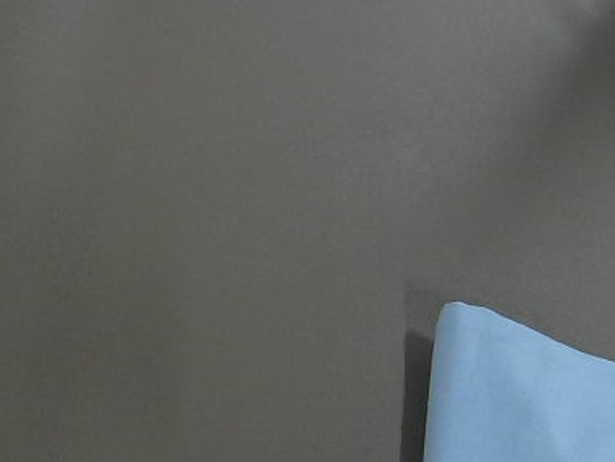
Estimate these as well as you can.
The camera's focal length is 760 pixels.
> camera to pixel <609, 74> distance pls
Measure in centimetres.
41.0
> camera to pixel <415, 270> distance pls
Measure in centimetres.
33.1
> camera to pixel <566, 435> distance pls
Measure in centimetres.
31.7
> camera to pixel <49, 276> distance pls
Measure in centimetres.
28.8
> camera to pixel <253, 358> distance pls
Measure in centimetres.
29.6
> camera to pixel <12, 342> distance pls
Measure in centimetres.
27.4
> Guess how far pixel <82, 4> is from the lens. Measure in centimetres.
34.5
